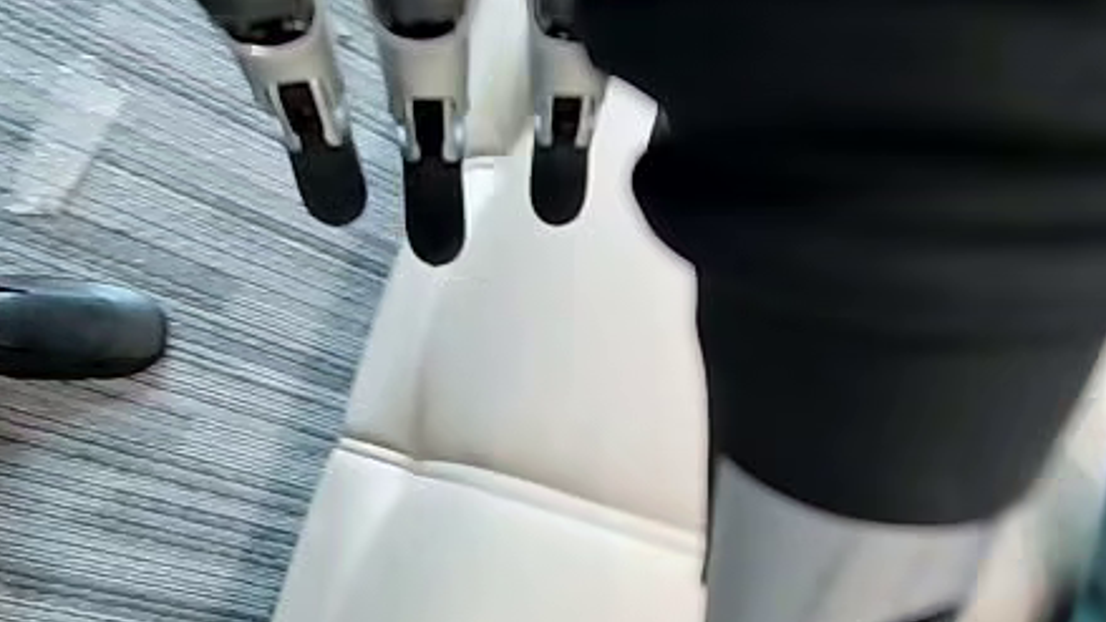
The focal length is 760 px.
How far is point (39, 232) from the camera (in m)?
0.544
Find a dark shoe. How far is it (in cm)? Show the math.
Position in the image: (36, 326)
Opposite edges: (66, 280), (66, 378)
Size in the image = 378 - 280 = 98 px
Real size ~ 6.9 cm
Depth = focal length * real size / size in the image = 760 * 6.9 / 98 = 53.5 cm
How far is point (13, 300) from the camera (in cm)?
51.5
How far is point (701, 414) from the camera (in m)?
0.300
